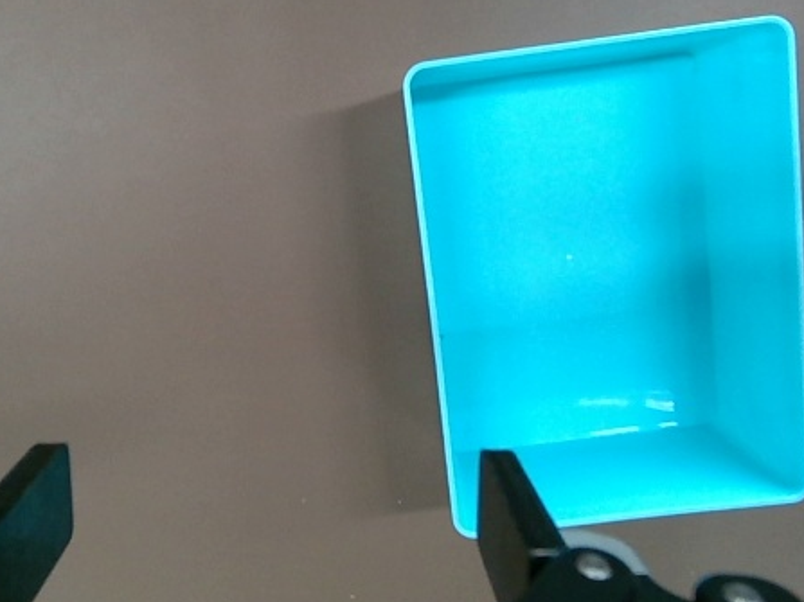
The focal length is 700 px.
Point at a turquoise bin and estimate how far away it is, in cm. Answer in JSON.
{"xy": [607, 182], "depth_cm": 54.1}
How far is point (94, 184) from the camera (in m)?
0.552
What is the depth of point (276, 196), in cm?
55.0
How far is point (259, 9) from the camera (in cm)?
53.3
